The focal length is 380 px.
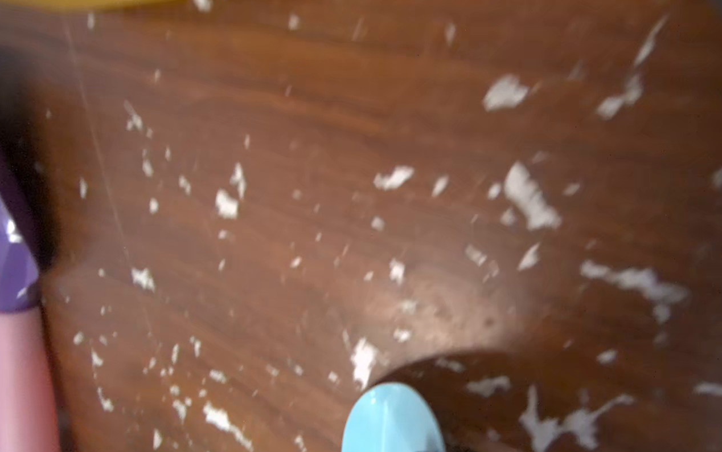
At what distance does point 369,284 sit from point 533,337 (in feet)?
0.162

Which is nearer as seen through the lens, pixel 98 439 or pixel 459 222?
pixel 459 222

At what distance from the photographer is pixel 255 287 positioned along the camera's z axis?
0.141 m

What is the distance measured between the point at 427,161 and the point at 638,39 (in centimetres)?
5.2

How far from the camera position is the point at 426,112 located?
10.0cm

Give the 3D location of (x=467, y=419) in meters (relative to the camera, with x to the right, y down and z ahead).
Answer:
(0.031, 0.053, 0.105)

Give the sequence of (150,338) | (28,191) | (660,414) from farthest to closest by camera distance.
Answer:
(28,191) > (150,338) > (660,414)

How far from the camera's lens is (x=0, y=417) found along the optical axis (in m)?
0.219

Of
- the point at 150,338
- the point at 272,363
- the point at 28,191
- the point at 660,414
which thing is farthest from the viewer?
the point at 28,191

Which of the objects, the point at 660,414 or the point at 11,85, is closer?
the point at 660,414

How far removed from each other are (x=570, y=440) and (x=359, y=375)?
6.4cm

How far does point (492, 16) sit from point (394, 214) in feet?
0.169

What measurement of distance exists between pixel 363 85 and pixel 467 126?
0.031m

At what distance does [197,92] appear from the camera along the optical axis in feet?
0.464

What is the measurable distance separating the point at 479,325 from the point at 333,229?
51mm

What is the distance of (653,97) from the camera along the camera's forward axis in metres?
0.074

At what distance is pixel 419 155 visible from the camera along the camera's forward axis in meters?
0.103

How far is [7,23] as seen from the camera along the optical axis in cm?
19.6

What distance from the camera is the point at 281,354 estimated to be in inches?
5.45

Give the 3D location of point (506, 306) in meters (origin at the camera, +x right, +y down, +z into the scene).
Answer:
(0.039, 0.020, 0.097)

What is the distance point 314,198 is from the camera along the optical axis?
123mm

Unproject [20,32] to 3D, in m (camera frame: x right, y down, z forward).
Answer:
(-0.140, -0.075, 0.192)

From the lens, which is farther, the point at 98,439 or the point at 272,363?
the point at 98,439
